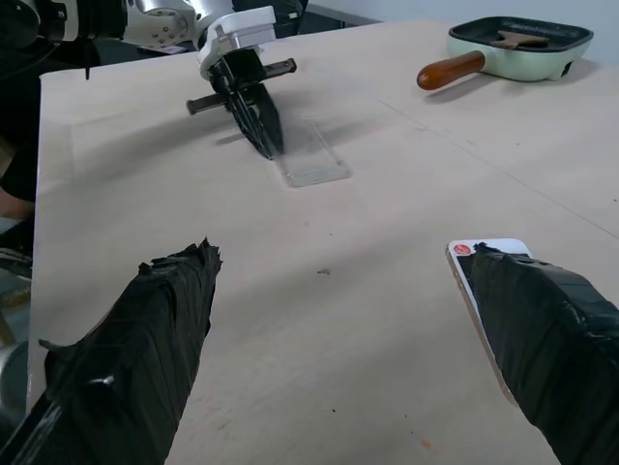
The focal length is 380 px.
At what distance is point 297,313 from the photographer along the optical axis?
216 millimetres

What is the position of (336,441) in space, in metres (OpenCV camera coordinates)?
(0.014, 0.090, 0.164)

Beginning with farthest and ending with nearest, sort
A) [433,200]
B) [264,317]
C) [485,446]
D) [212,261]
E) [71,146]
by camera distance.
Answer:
[71,146] → [433,200] → [264,317] → [485,446] → [212,261]

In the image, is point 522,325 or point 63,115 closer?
point 522,325

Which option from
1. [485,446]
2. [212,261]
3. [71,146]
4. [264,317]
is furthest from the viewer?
[71,146]

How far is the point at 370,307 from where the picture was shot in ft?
0.710

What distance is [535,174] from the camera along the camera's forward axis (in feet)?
0.997

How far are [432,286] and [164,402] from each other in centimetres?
18.7

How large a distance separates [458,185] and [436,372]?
0.544 ft

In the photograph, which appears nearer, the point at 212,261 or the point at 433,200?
the point at 212,261

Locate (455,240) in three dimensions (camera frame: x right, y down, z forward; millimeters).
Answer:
(99, 5, 251)

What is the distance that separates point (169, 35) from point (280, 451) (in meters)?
0.370

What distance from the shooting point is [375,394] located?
178 millimetres

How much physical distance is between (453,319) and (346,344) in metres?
0.060

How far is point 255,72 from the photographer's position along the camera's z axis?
35.7 cm

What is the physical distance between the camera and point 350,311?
21.6 centimetres

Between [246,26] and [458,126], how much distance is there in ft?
0.730

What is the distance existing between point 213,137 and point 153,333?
0.348 m

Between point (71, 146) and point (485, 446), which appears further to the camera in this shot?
point (71, 146)

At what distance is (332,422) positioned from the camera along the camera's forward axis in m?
0.170

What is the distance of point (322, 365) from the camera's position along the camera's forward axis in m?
0.191

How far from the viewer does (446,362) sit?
7.37 inches

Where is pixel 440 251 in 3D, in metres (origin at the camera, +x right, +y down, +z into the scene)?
(0.088, 0.012, 0.246)
